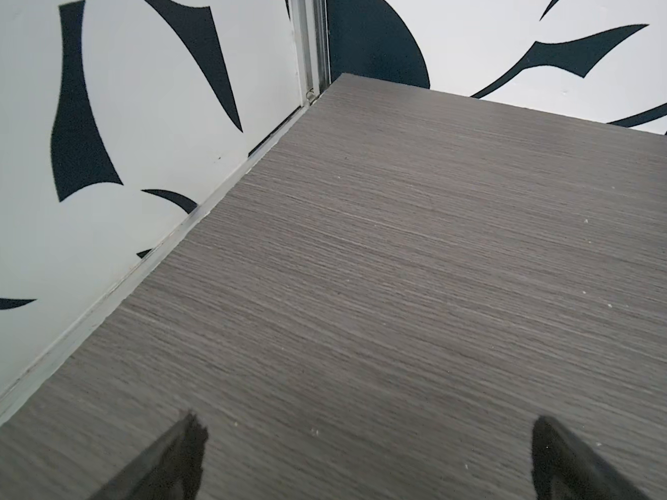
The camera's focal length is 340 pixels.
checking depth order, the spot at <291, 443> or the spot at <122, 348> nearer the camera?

The spot at <291, 443>

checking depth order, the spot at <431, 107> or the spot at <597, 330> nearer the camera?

The spot at <597, 330>

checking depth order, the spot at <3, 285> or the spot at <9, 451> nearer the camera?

The spot at <9, 451>

